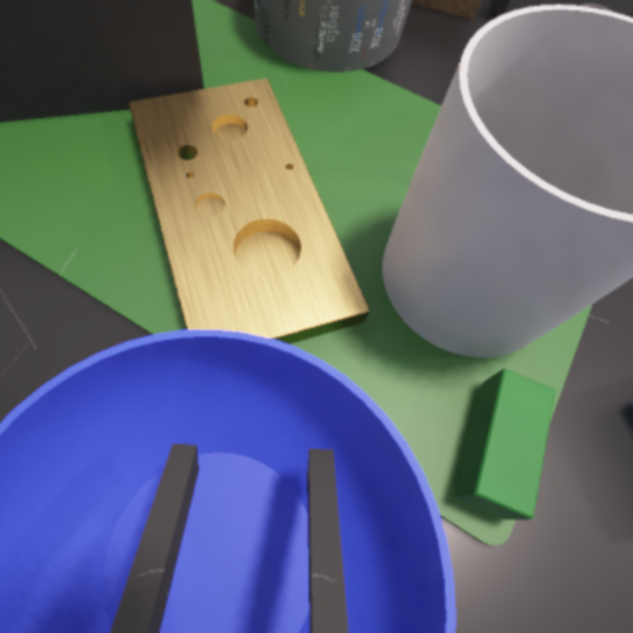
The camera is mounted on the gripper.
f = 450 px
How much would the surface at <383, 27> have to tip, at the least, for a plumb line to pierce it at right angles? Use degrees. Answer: Roughly 88°
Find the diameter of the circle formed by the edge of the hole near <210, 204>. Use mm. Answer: Roughly 15 mm
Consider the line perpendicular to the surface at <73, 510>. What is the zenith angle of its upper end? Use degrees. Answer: Roughly 47°
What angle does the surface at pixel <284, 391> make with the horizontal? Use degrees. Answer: Roughly 65°
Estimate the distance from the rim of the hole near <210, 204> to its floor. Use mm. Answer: Roughly 3 mm
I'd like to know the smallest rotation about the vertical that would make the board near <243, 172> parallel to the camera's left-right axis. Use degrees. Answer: Roughly 70°
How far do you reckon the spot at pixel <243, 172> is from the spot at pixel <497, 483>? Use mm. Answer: Roughly 184 mm
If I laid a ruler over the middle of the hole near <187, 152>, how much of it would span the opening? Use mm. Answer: Roughly 11 mm
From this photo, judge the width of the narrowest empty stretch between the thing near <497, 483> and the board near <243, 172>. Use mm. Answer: Roughly 60 mm
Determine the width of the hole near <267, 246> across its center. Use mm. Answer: Roughly 33 mm
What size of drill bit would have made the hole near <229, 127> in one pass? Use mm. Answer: Roughly 19 mm
